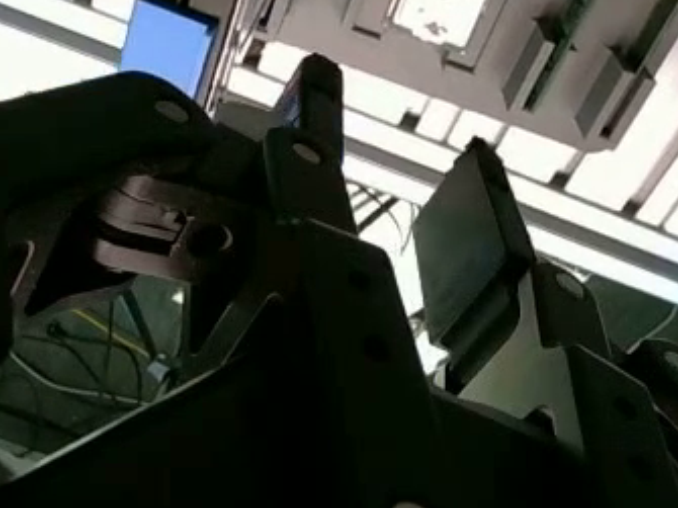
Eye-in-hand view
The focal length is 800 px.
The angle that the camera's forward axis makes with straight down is 36 deg.
